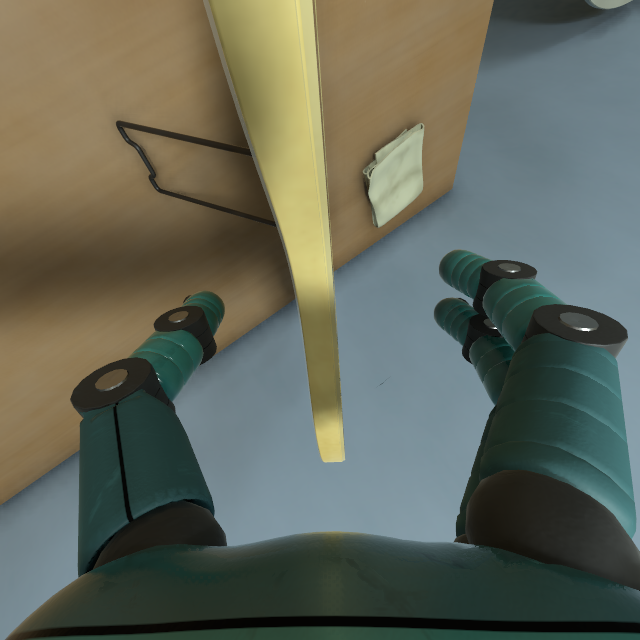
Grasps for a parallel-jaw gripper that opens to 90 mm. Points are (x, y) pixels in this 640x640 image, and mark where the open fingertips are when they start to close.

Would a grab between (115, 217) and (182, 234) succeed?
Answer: No

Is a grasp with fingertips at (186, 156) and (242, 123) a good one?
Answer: Yes

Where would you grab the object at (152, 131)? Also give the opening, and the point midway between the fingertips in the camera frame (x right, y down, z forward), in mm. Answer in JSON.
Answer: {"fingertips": [[192, 111], [248, 233]], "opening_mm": 86, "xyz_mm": [-64, -92, 189]}

